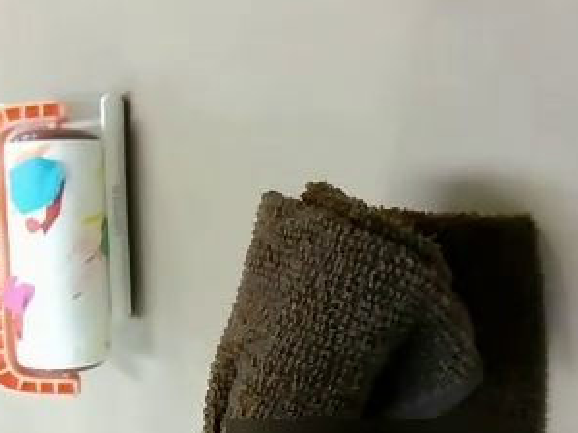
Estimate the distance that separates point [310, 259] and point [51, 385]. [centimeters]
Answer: 22.5 cm
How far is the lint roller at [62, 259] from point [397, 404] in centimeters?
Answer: 20.6 cm
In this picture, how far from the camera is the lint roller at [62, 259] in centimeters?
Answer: 29.8 cm
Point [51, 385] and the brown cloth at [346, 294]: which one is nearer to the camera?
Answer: The brown cloth at [346, 294]
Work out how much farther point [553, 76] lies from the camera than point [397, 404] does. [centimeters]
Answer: 3.1 cm
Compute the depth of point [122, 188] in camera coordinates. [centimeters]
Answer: 32.5 cm
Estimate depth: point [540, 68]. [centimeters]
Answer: 16.6 cm
